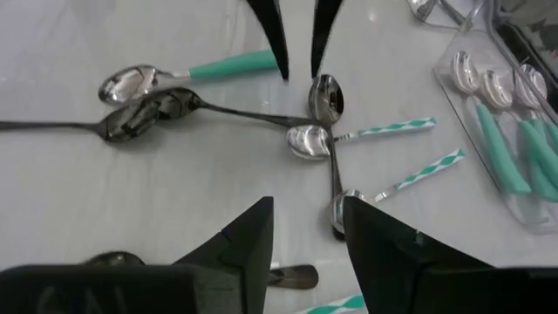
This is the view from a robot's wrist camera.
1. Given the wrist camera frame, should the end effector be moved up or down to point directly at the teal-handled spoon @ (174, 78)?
Up.
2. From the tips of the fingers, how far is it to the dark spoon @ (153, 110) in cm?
About 19 centimeters.
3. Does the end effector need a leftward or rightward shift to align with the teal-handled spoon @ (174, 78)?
Left.
